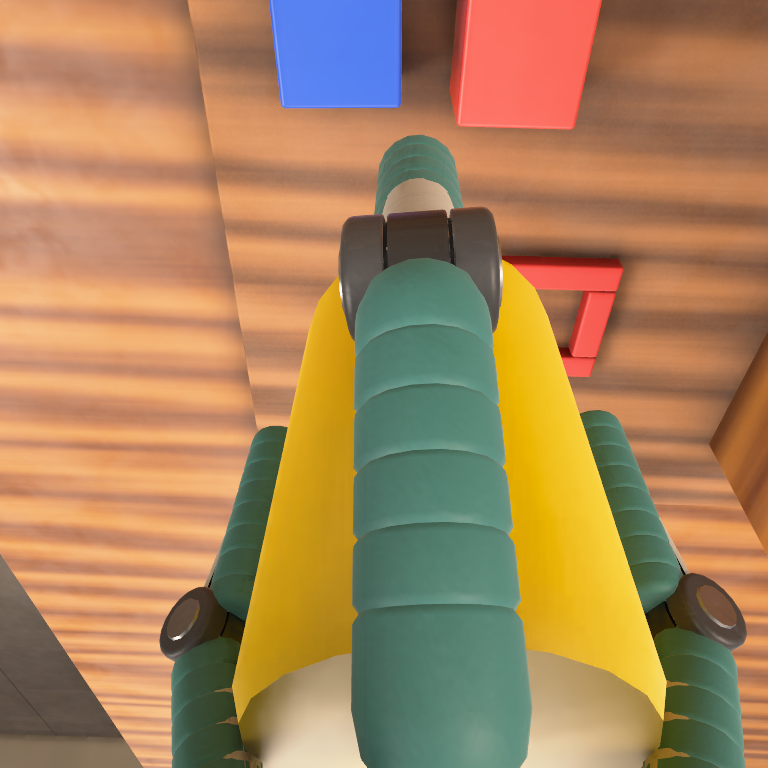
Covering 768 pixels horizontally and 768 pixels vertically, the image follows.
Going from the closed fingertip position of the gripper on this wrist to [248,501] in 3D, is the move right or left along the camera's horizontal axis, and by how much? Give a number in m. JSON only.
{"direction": "left", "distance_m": 0.039}

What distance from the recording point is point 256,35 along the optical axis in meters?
0.280

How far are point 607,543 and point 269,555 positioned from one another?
5.3 centimetres

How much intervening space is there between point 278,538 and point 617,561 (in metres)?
0.052

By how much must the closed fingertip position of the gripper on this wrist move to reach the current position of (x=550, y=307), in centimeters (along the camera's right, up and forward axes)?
(9.2, 4.7, 24.0)

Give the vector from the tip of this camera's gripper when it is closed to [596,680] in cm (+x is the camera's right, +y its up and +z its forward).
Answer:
(1.7, -3.7, -5.6)

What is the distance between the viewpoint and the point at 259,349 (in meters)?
0.398

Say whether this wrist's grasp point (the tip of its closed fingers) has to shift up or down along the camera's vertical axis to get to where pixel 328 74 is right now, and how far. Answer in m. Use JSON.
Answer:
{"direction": "up", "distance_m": 0.124}

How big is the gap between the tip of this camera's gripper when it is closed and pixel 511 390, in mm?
28

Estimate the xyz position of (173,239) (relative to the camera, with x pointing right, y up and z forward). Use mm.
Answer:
(-127, 87, 368)

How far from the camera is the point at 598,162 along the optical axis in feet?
1.031

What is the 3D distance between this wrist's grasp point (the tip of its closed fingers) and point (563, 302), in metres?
0.262

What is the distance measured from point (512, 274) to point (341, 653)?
100 millimetres

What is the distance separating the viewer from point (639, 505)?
123 mm

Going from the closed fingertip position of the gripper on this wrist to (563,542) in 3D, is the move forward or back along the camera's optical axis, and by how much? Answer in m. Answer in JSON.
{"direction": "back", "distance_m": 0.047}

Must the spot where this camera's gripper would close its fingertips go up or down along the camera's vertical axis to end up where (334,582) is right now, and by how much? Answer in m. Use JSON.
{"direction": "down", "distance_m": 0.026}

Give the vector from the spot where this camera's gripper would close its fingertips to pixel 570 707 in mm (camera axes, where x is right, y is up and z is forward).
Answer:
(15, -43, -51)

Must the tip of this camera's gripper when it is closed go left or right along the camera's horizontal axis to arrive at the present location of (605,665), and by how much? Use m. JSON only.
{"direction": "right", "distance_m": 0.017}

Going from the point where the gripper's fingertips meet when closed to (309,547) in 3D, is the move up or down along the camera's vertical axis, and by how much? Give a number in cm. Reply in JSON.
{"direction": "down", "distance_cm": 2.3}

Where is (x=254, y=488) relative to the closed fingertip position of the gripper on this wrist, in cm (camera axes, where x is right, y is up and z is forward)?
(-3.9, -2.3, 0.3)
